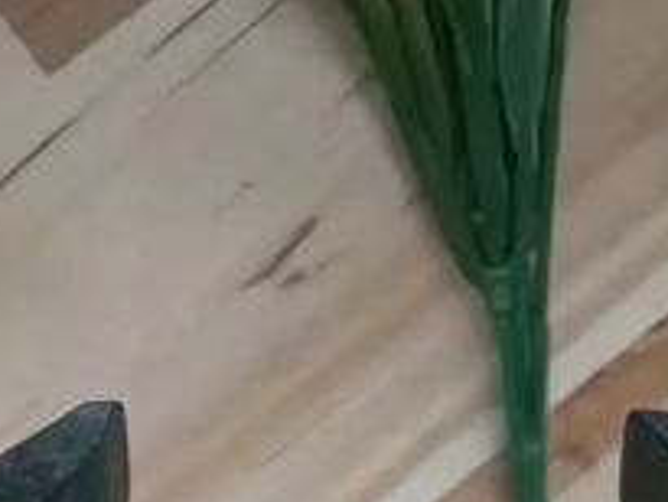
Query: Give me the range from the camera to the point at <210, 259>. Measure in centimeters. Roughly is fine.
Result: 14 centimeters
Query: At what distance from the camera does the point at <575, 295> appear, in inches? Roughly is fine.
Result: 6 inches
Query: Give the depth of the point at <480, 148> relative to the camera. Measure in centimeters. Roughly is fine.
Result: 14 centimeters
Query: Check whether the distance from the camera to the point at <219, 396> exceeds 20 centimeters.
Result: no
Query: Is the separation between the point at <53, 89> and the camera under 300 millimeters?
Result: yes
